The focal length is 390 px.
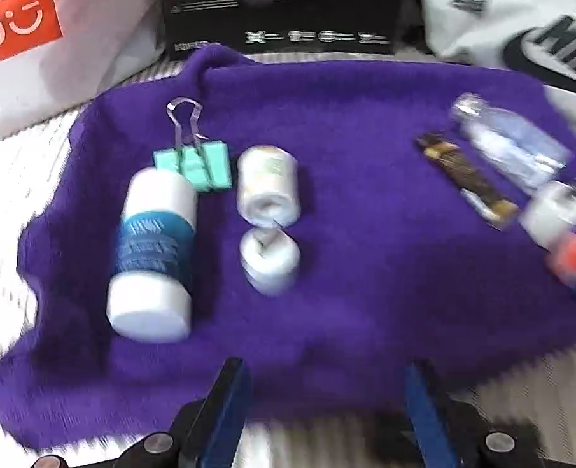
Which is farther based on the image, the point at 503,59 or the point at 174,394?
the point at 503,59

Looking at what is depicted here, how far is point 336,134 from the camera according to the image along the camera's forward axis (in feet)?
0.821

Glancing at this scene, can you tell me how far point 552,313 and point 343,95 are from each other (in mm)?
194

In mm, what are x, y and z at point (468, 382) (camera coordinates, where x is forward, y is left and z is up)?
(151, -80, -65)

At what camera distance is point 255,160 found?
0.652 feet

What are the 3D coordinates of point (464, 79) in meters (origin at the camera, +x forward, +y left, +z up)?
(0.255, -0.128, 0.119)

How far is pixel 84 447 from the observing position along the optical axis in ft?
0.473

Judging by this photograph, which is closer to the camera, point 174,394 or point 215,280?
point 174,394

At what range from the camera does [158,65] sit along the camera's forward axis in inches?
12.73

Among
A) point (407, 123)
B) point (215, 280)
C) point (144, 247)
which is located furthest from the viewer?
point (407, 123)

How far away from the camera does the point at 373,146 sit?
0.244 meters

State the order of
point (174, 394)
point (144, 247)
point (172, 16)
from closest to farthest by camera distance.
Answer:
point (174, 394) < point (144, 247) < point (172, 16)

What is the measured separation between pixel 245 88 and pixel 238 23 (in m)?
0.099

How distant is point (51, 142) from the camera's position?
26.9 cm

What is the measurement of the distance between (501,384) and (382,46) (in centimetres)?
30.1

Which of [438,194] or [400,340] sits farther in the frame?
[438,194]

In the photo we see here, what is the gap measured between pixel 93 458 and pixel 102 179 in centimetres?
15.2

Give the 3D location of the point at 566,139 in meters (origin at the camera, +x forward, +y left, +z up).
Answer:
(0.222, -0.196, 0.073)

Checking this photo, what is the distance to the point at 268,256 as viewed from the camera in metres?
0.170

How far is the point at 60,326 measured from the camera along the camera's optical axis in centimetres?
14.1

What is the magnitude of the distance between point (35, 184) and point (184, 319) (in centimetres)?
18.2

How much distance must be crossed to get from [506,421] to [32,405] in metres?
0.208

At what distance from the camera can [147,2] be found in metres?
0.276
